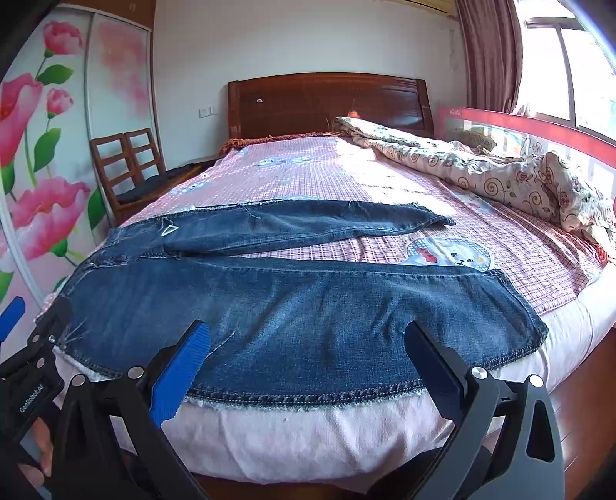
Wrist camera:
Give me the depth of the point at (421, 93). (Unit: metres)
1.588 m

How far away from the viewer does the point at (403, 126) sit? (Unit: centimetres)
173.3 cm

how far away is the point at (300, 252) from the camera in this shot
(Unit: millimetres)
352 mm

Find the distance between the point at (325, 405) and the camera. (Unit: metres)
0.165 m

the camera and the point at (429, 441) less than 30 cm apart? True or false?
True

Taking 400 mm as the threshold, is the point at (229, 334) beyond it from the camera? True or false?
False

